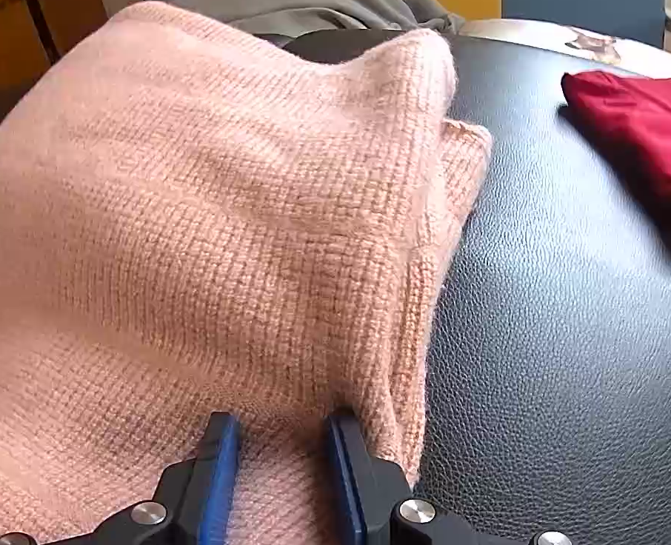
depth diff the spot at pixel (258,10) - the spot at pixel (195,517) (cm) = 66.3
depth diff the spot at pixel (230,81) - the spot at pixel (57,395) (cm) = 7.2
depth diff the spot at pixel (129,51) - the spot at pixel (327,175) (cm) = 6.9
estimated depth of the spot at pixel (132,221) (cm) = 14.8
estimated 3D distance, the spot at pixel (129,51) to the spot at pixel (195,517) (cm) = 24.3
